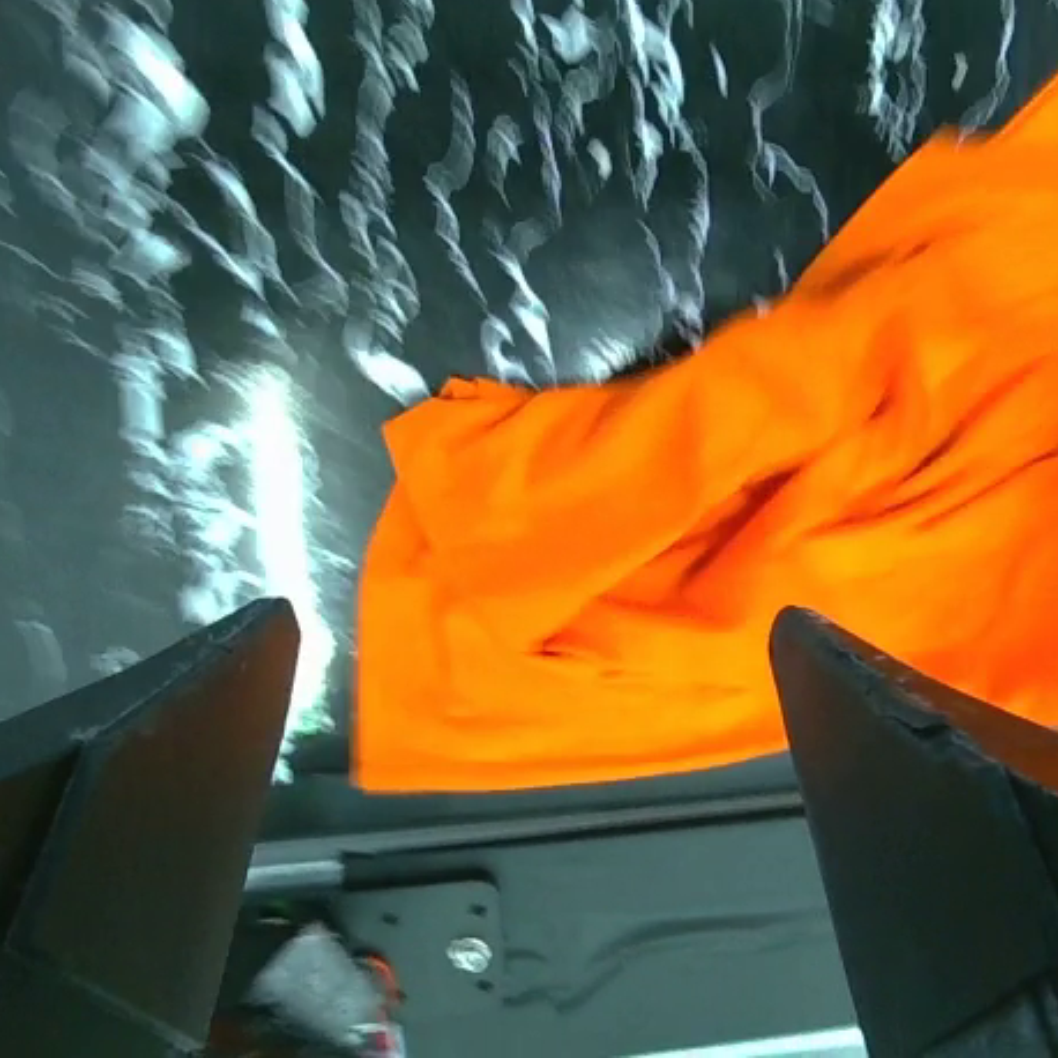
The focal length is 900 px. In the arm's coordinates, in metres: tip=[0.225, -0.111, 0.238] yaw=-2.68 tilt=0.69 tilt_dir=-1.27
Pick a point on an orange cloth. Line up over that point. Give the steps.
Orange cloth: at (992, 446)
Going straight down, the gripper lands at: (468, 458)
Error right in the image ≈ 0.224 m
Error up in the image ≈ 0.004 m
Image right, in the arm's axes = (cos(yaw), sin(yaw)) = (cos(-2.68), sin(-2.68)) = (-0.895, -0.445)
Image up, in the arm's axes = (-sin(yaw), cos(yaw)) = (0.445, -0.895)
Move = error right × image right + error up × image up = 0.224 × (-0.895, -0.445) + 0.004 × (0.445, -0.895) = (-0.199, -0.103) m
New position = tip + move = (0.225, -0.111) + (-0.199, -0.103) = (0.026, -0.214) m
Length of the move = √((-0.199)² + (-0.103)²) = 0.224 m
Lined up to begin with (within 0.02 m)? 0.224 ≥ 0.02, so no
